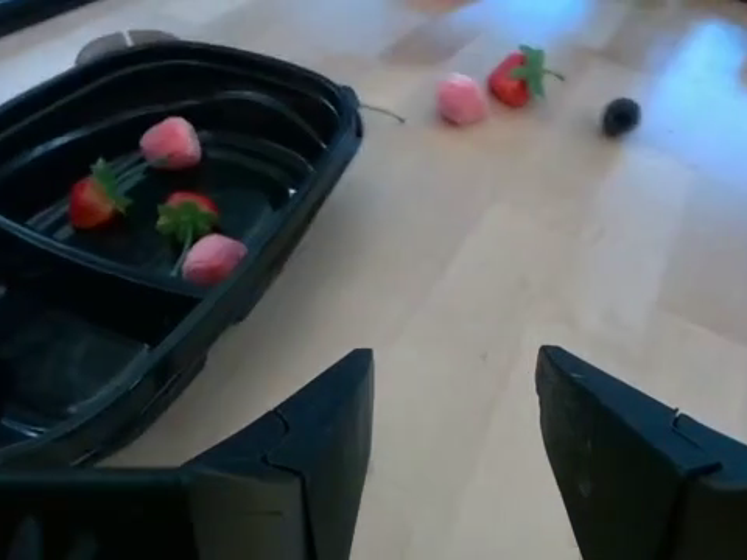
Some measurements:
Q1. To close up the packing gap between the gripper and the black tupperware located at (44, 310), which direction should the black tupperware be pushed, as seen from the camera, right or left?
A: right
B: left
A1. A

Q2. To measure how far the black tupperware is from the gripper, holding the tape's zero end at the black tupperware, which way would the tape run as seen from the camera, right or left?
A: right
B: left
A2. A

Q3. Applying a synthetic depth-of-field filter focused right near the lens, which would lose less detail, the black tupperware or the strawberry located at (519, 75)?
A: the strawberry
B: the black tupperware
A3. B

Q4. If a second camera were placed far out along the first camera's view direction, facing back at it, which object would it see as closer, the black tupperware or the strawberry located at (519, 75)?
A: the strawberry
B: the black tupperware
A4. A

